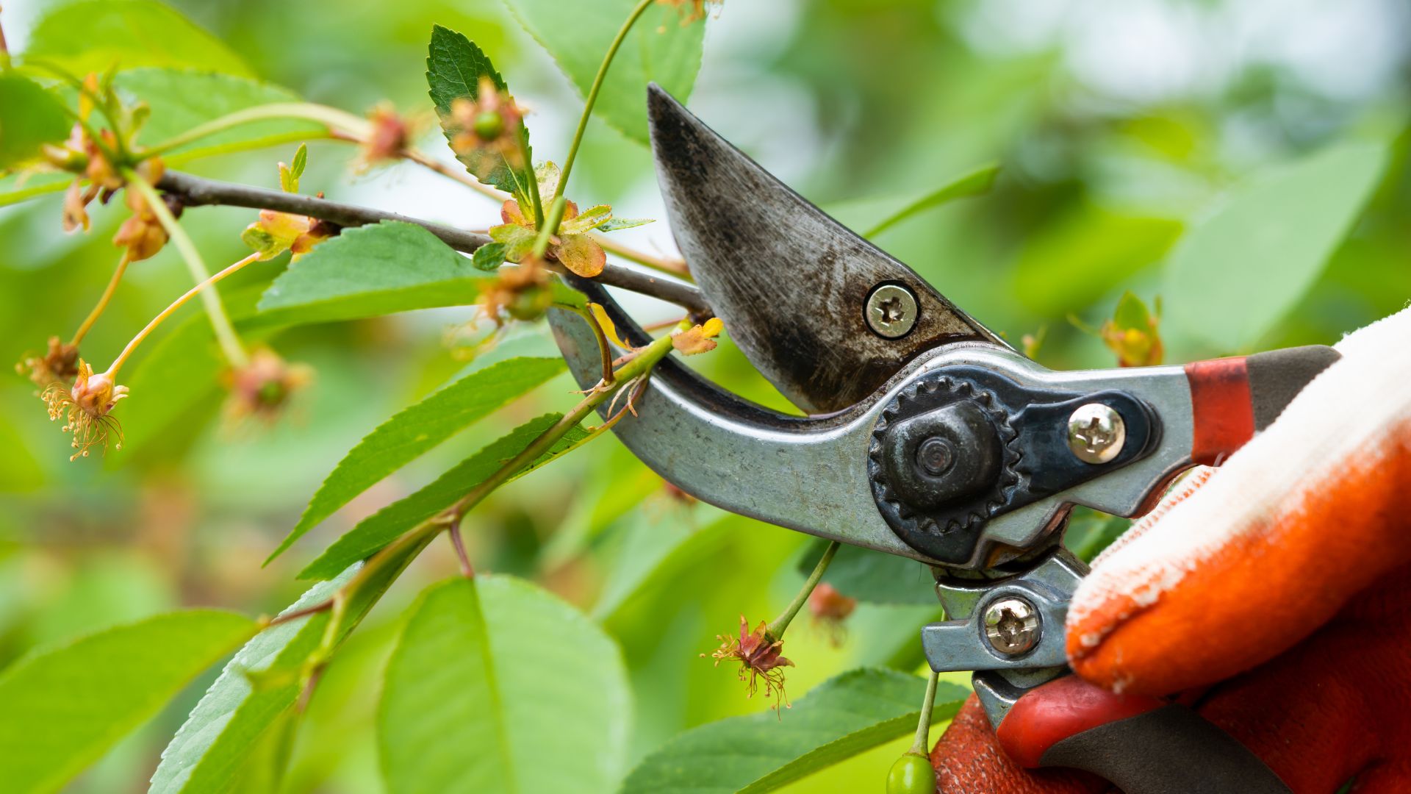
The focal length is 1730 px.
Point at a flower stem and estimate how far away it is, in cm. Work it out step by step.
Location: (268, 113)
Edges: (141, 153), (364, 119)
Apparent size = sqrt((364 - 141)^2 + (153 - 119)^2) = 226 px
Actual size: about 3.2 cm
Distance from the camera = focal length * actual size / apparent size = 1730 * 3.2 / 226 = 24.5 cm
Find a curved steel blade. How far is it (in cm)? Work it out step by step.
Location: (786, 271)
Edges: (648, 105), (894, 373)
Apparent size = sqrt((894 - 648)^2 + (373 - 105)^2) = 364 px
Actual size: about 5.5 cm
Distance from the camera = focal length * actual size / apparent size = 1730 * 5.5 / 364 = 26.1 cm
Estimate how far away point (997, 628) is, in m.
0.25
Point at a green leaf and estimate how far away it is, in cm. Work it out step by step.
Location: (421, 433)
Edges: (268, 559), (562, 359)
Apparent size = sqrt((562 - 268)^2 + (559 - 359)^2) = 356 px
Actual size: about 5.0 cm
Distance from the camera = focal length * actual size / apparent size = 1730 * 5.0 / 356 = 24.3 cm
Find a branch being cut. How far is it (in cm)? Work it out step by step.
Location: (369, 214)
Edges: (161, 180), (707, 303)
Apparent size = sqrt((707 - 161)^2 + (303 - 180)^2) = 560 px
Actual size: about 8.2 cm
Distance from the camera = focal length * actual size / apparent size = 1730 * 8.2 / 560 = 25.3 cm
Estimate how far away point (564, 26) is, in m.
0.30
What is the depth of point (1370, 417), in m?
0.22
